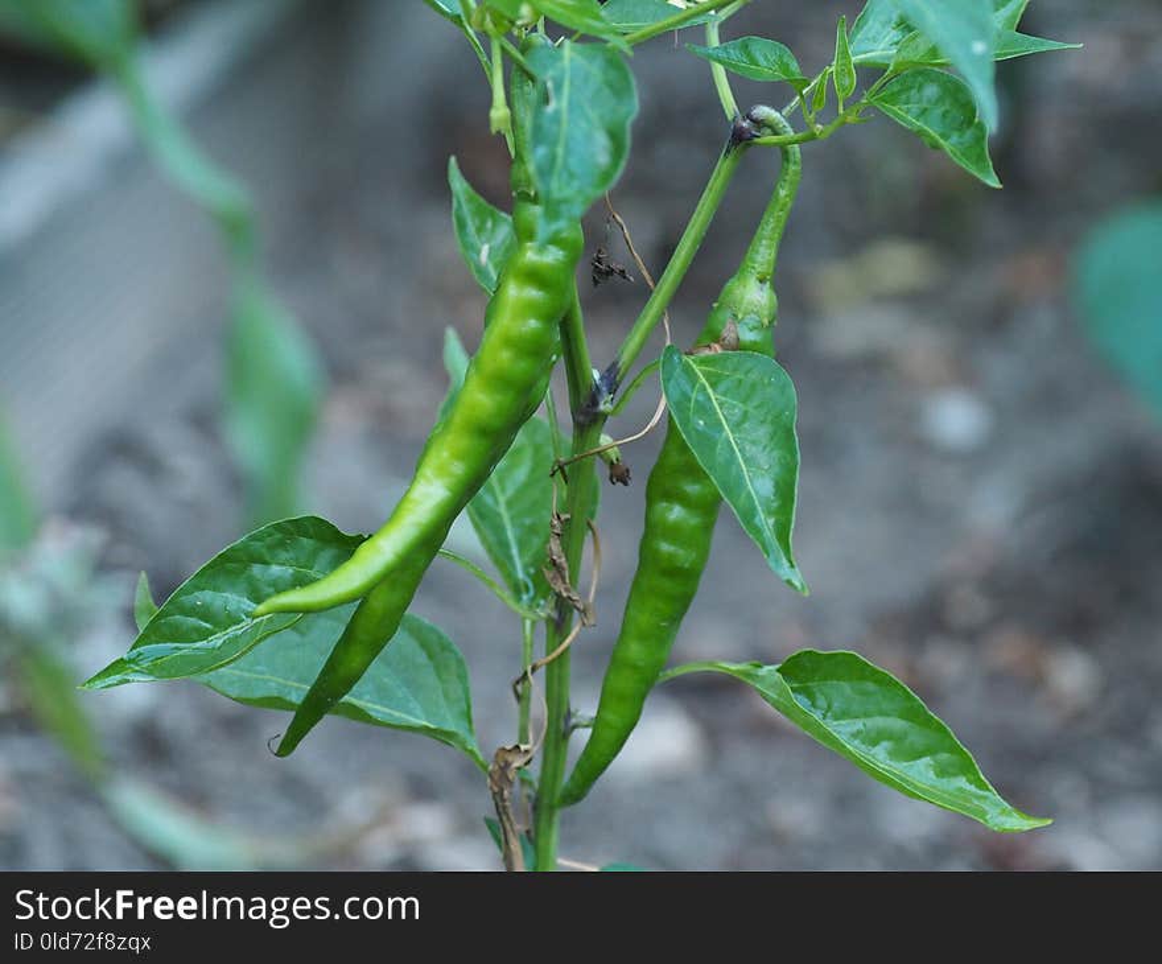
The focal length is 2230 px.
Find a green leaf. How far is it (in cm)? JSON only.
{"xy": [878, 729], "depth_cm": 37.9}
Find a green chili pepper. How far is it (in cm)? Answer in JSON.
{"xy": [682, 499], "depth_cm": 37.5}
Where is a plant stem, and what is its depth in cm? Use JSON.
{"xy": [565, 614], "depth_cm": 39.3}
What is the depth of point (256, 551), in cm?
35.5
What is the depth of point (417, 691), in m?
0.406
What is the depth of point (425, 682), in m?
0.407
